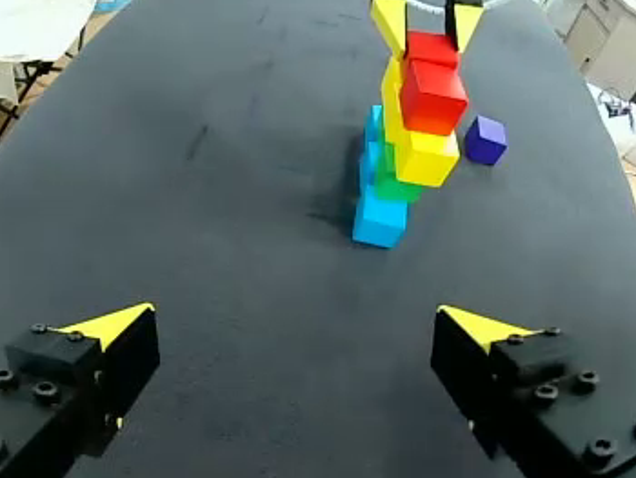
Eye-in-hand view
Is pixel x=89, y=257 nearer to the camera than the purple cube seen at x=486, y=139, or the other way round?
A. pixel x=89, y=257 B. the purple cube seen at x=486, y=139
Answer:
A
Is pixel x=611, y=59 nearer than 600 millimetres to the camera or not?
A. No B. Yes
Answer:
A
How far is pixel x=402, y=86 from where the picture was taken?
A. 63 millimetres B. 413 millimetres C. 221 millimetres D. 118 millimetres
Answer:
C
